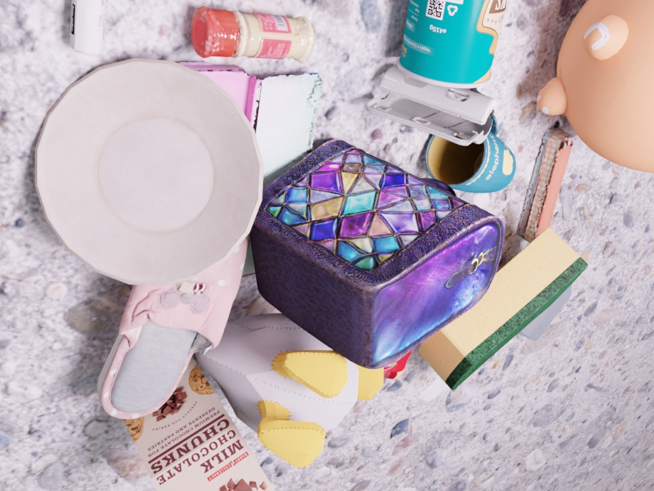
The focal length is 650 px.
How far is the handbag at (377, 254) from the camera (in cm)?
67.2
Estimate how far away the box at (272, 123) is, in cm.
65.9
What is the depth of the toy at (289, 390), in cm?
75.8
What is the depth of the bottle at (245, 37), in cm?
58.2
